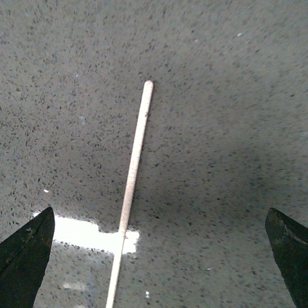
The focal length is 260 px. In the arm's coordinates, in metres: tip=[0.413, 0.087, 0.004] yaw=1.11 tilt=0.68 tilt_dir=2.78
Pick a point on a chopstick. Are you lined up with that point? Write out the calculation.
Chopstick: pixel (133, 180)
Going straight down, the gripper lands at: (153, 205)
Error right in the picture ≈ -0.016 m
Error up in the picture ≈ 0.020 m
Picture right, in the arm's axes = (cos(yaw), sin(yaw)) = (cos(1.11), sin(1.11)) = (0.445, 0.896)
Picture up, in the arm's axes = (-sin(yaw), cos(yaw)) = (-0.896, 0.445)
Move = error right × picture right + error up × picture up = -0.016 × (0.445, 0.896) + 0.020 × (-0.896, 0.445) = (-0.025, -0.005) m
New position = tip + move = (0.413, 0.087) + (-0.025, -0.005) = (0.388, 0.082) m
Distance to move = √((-0.025)² + (-0.005)²) = 0.025 m
Lined up (within 0.02 m)? 0.025 ≥ 0.02, so no
